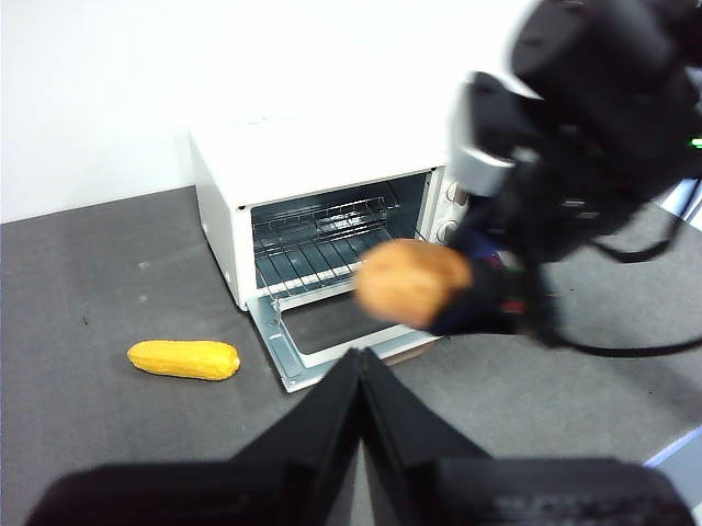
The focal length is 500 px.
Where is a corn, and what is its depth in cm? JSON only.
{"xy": [205, 361], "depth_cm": 59.1}
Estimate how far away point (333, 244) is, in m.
0.78
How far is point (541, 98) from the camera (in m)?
0.28
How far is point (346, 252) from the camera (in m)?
0.77
